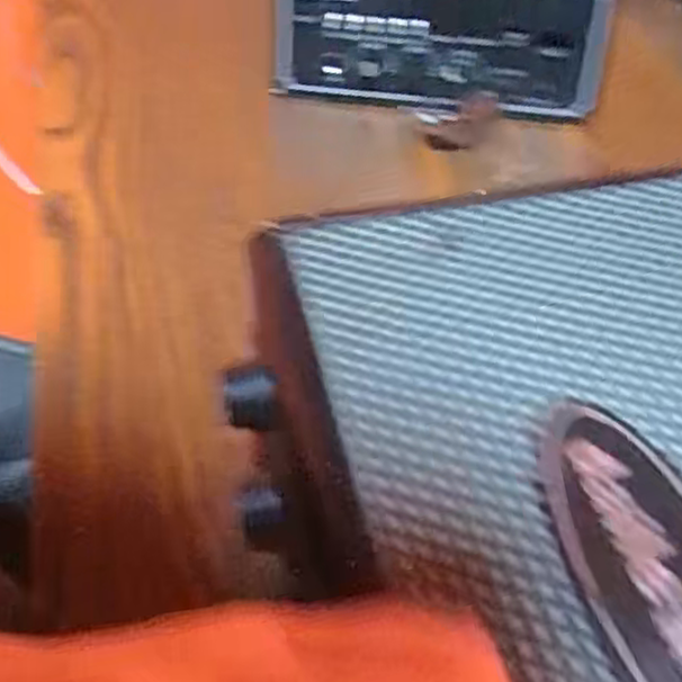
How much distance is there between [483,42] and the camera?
1.158 feet

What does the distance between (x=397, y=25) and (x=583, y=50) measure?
3.14 inches

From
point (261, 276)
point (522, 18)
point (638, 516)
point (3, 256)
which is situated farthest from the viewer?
point (3, 256)

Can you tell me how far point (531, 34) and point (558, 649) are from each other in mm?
283

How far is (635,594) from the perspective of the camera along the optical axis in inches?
5.31

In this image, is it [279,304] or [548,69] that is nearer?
[279,304]

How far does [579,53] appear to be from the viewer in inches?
13.82

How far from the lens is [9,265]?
1017mm

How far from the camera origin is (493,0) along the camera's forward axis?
33.8 cm

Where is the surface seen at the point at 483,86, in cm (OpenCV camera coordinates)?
(6.3, -11.3, 36.5)

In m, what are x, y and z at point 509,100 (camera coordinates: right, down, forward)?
(0.075, -0.107, 0.369)

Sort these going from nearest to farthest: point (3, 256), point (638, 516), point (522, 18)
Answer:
point (638, 516), point (522, 18), point (3, 256)

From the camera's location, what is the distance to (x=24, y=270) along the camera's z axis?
3.366ft

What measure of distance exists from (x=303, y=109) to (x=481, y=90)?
84mm

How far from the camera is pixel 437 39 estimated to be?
356 millimetres

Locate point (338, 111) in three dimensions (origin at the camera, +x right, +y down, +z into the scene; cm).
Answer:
(-0.1, -10.8, 39.2)

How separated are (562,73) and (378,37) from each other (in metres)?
0.08

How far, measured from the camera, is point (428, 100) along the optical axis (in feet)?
1.23

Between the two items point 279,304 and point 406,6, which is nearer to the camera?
point 279,304

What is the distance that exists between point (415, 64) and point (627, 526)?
27.1 cm

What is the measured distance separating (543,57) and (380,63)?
70 millimetres

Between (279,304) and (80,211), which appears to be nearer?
(279,304)

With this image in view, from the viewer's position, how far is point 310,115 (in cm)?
39.5
